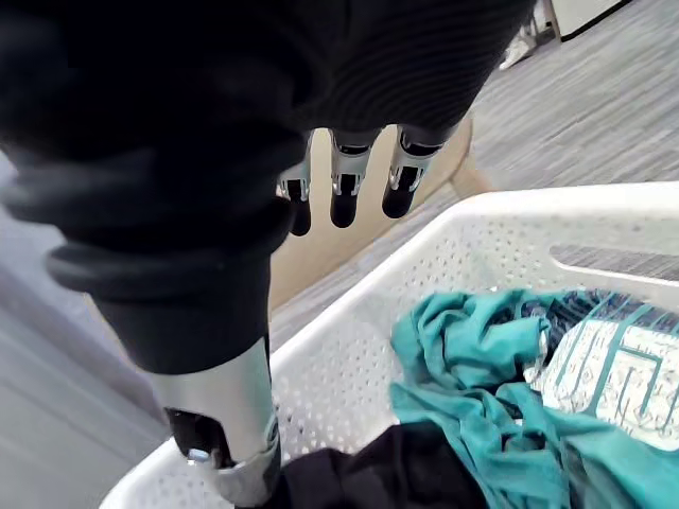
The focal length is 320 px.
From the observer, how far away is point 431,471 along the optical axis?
20.3cm

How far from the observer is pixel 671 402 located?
0.487ft

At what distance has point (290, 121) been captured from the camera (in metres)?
0.056

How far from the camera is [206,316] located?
5.8 cm

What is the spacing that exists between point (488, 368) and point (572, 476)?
0.247 ft

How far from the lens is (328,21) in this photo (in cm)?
4.9

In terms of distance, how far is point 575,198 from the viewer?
19.3 cm

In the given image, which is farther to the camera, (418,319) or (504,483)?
(418,319)

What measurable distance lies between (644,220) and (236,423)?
20.1 centimetres

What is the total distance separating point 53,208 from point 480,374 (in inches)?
9.92

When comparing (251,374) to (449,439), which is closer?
(251,374)

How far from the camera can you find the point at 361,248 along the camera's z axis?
0.326 metres

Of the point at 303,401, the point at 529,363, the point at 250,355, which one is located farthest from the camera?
the point at 303,401

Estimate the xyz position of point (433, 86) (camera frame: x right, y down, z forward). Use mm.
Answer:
(23, -41, 71)

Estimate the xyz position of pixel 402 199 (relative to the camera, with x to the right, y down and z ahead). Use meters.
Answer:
(0.035, -0.034, 0.160)

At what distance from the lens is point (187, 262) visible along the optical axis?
0.168 ft

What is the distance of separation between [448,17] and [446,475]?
9.15 inches
